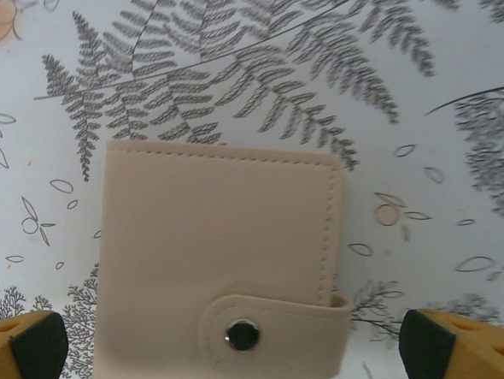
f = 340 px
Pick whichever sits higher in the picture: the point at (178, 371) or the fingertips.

The fingertips

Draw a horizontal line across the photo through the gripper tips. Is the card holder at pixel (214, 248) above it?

Yes

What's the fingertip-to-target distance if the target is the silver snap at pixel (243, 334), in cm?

About 0.3cm

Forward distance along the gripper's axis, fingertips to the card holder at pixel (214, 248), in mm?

About 11mm

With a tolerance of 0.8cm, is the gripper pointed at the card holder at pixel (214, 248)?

No

